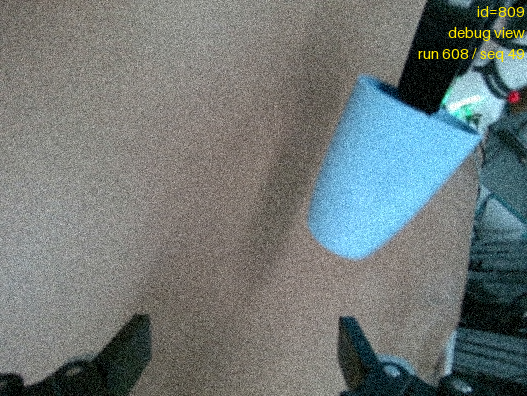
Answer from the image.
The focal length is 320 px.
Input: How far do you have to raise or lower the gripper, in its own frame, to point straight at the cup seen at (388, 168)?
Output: 8.0 cm up
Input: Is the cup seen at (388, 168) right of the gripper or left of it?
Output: Right
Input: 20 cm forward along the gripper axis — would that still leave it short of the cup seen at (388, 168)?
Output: No
